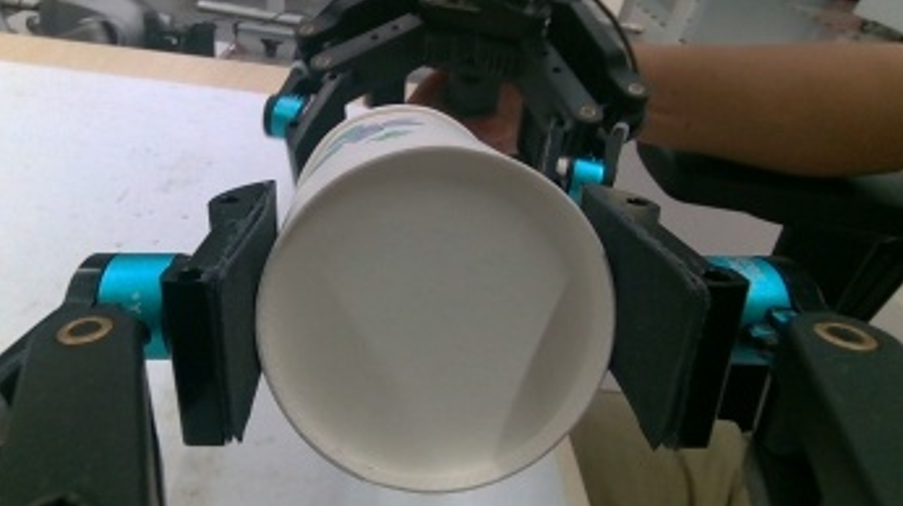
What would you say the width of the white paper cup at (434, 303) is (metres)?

roughly 0.054 m

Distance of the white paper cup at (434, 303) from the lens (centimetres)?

The depth is 8.8 cm.

